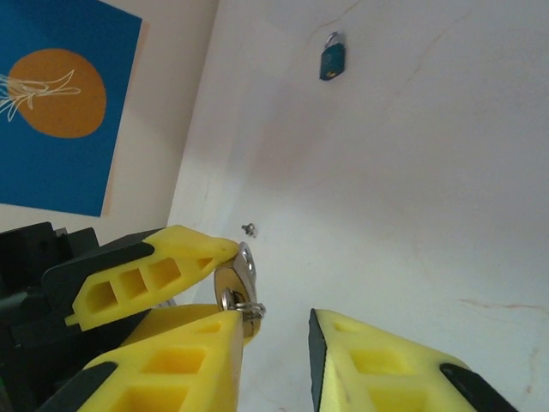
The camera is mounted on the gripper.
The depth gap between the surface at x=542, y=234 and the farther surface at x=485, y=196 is 2.4 centimeters.
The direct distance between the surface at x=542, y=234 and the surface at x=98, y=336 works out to 20.8 centimeters.
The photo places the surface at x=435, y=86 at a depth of 21.0 centimeters.
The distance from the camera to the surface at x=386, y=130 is 23.9 centimeters.
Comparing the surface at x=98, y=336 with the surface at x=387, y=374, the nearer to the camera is the surface at x=387, y=374.
